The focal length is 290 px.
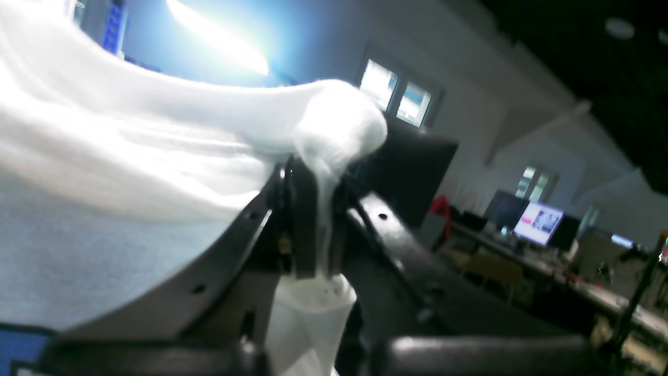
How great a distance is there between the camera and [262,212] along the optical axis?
8.2 cm

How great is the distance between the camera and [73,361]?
3.4 cm

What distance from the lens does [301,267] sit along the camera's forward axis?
0.318 feet

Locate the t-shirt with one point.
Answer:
(130, 145)

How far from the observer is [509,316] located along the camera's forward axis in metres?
0.05

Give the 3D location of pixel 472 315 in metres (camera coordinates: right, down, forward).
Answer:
(0.025, 0.023, 0.051)

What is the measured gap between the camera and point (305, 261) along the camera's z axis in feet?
0.32

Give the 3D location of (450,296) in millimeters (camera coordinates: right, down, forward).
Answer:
(22, 21, 55)

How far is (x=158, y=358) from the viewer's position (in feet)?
0.11

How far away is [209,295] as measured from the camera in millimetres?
54

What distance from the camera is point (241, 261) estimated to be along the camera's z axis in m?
0.06
